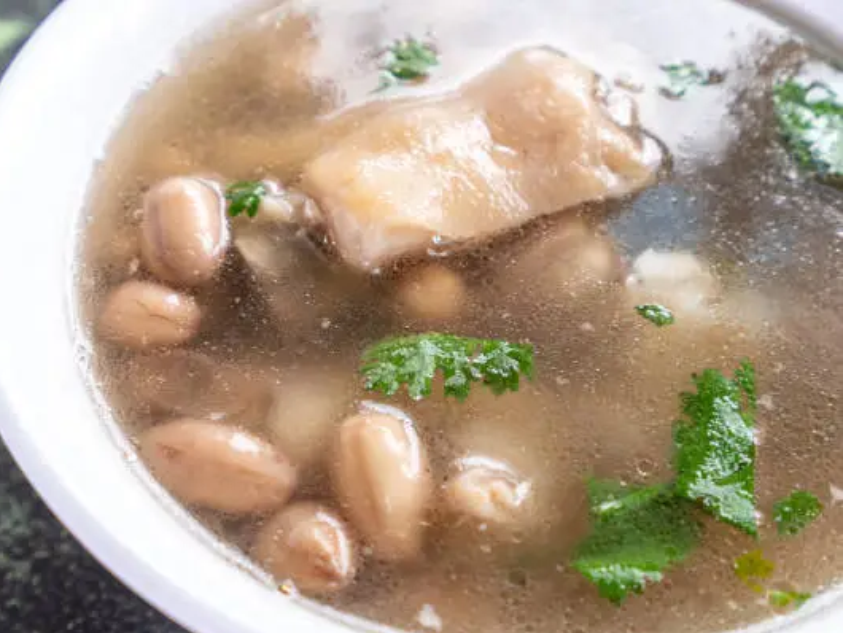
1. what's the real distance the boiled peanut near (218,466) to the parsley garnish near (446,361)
29 millimetres
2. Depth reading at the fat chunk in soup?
204 millimetres
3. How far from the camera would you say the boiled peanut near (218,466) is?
183 millimetres
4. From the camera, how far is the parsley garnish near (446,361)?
190 millimetres
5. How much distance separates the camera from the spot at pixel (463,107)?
209 millimetres
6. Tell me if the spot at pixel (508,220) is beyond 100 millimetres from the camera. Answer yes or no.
Yes
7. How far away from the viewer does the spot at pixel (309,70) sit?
221 millimetres
